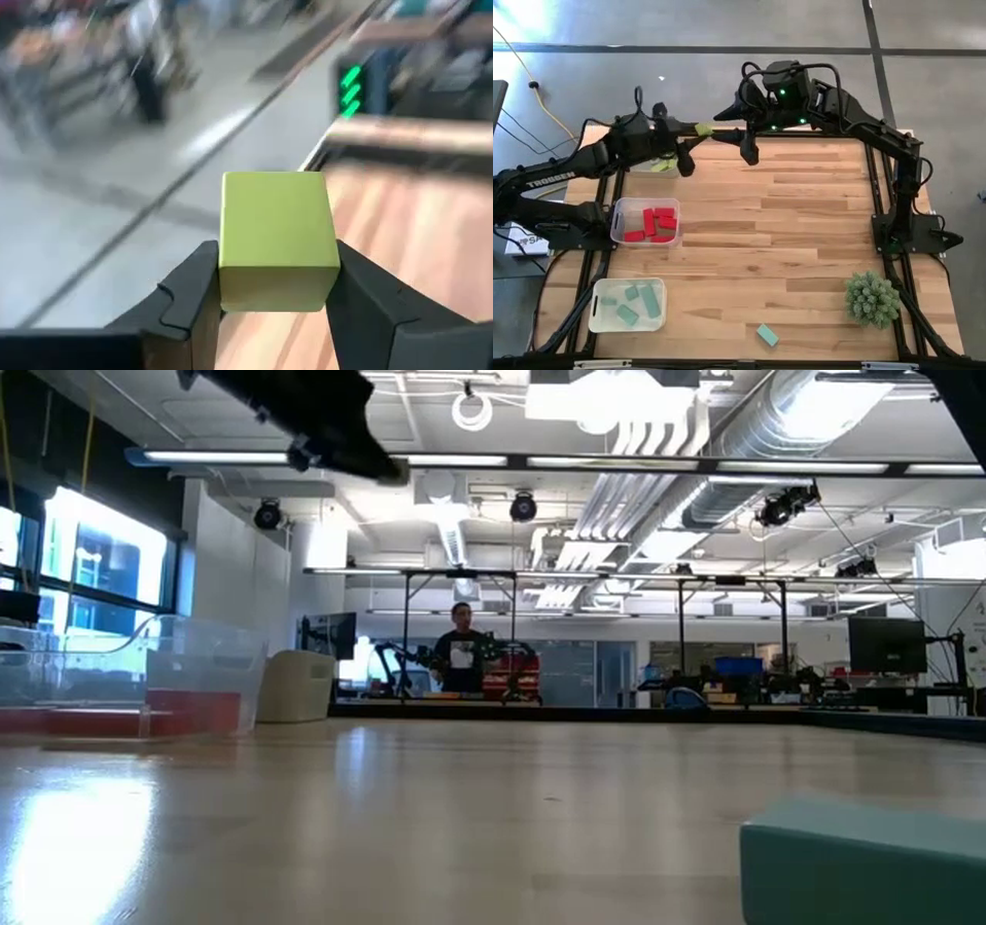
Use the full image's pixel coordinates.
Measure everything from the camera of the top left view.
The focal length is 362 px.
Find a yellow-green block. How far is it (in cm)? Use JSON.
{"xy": [278, 232], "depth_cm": 9.3}
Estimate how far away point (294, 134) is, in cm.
284.0
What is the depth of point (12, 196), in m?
2.718
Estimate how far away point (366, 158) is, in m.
0.696
